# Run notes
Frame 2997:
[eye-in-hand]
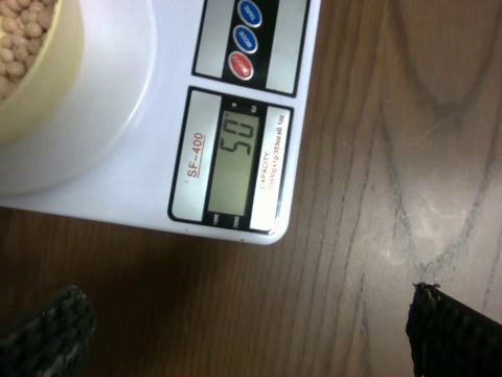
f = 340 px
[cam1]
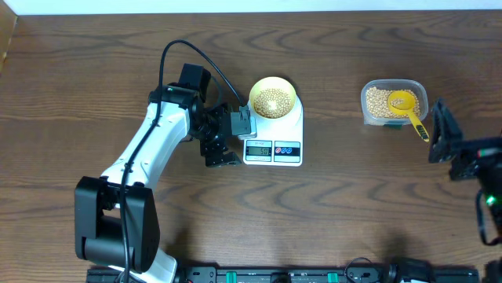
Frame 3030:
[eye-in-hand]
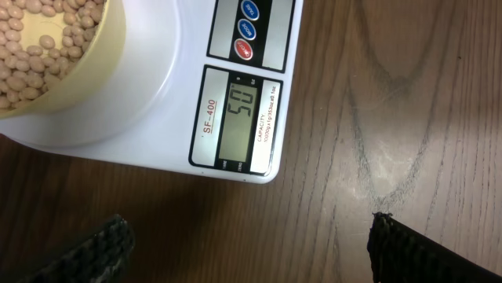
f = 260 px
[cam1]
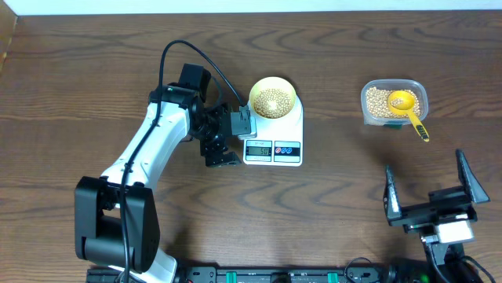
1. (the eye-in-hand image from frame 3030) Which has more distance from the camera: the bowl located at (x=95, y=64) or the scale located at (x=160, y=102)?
The scale, by depth.
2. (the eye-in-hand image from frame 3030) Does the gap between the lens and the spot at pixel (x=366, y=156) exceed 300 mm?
no
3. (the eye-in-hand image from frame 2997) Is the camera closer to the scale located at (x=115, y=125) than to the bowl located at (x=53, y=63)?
no
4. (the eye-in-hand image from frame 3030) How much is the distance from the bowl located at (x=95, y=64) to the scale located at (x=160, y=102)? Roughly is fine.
I get 48 mm.
